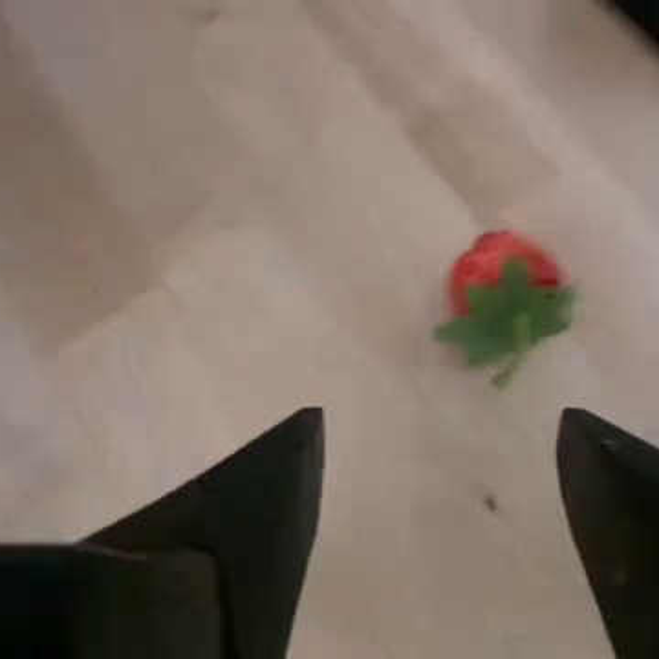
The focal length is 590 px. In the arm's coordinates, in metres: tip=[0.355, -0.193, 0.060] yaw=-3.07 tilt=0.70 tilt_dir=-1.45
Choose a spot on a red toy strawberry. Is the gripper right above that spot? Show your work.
Red toy strawberry: at (513, 299)
Going straight down, the gripper lands at: (433, 478)
Gap right in the image ≈ 0.021 m
Gap up in the image ≈ 0.041 m
Image right, in the arm's axes = (cos(yaw), sin(yaw)) = (cos(-3.07), sin(-3.07)) = (-0.997, -0.072)
Image up, in the arm's axes = (-sin(yaw), cos(yaw)) = (0.072, -0.997)
Move = gap right × image right + gap up × image up = 0.021 × (-0.997, -0.072) + 0.041 × (0.072, -0.997) = (-0.018, -0.042) m
Target = tip + move = (0.355, -0.193) + (-0.018, -0.042) = (0.337, -0.235) m
Length of the move = √((-0.018)² + (-0.042)²) = 0.046 m
Lined up (within 0.02 m)? 0.046 ≥ 0.02, so no
